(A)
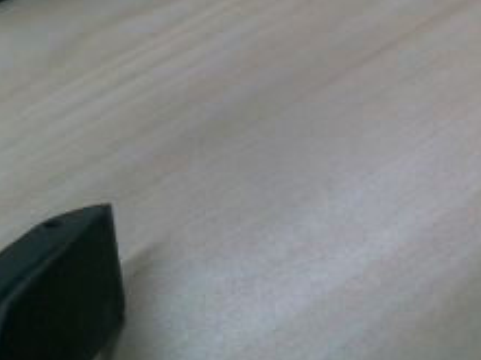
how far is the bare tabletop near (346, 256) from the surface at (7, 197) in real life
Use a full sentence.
Going straight from the surface at (7, 197) to the bare tabletop near (346, 256) covers 8.2 cm.
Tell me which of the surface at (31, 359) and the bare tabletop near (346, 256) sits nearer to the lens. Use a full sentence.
Depth-wise, of the surface at (31, 359) and the bare tabletop near (346, 256), the nearer is the surface at (31, 359).
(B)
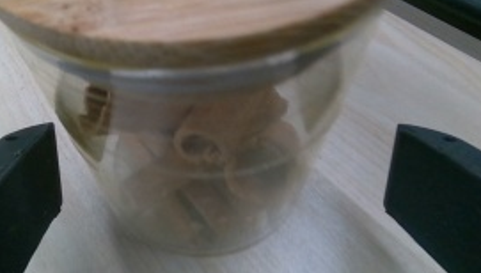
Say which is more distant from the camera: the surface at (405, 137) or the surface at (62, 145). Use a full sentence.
Of the surface at (405, 137) and the surface at (62, 145), the one farther from the camera is the surface at (62, 145).
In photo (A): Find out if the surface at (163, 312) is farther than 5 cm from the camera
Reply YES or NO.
YES.
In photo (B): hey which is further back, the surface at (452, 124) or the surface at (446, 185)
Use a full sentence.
Of the surface at (452, 124) and the surface at (446, 185), the one farther from the camera is the surface at (452, 124).
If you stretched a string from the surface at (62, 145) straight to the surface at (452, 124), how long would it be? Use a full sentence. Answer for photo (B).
From the surface at (62, 145) to the surface at (452, 124) it is 13.1 cm.
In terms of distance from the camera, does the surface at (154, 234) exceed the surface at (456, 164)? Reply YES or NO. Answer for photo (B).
YES.
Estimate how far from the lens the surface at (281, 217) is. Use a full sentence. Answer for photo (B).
The surface at (281, 217) appears at a camera distance of 11.3 cm.
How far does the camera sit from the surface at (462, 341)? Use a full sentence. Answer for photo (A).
The z-distance from the camera to the surface at (462, 341) is 9.1 cm.
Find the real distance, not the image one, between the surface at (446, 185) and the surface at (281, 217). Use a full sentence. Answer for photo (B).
The distance separating the surface at (446, 185) and the surface at (281, 217) is roughly 4.6 cm.
